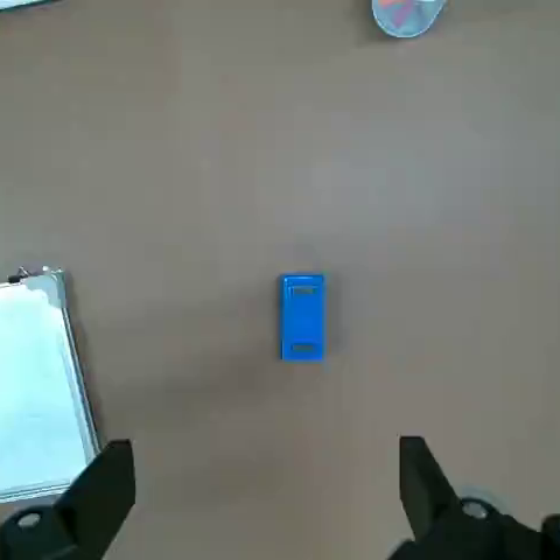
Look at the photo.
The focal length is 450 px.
Operator: Which way is the blue eraser from the gripper, left or right?
Robot: right
Operator: What's the approach distance from the fingertips to the blue eraser (millimeters)? Number only.
Robot: 402
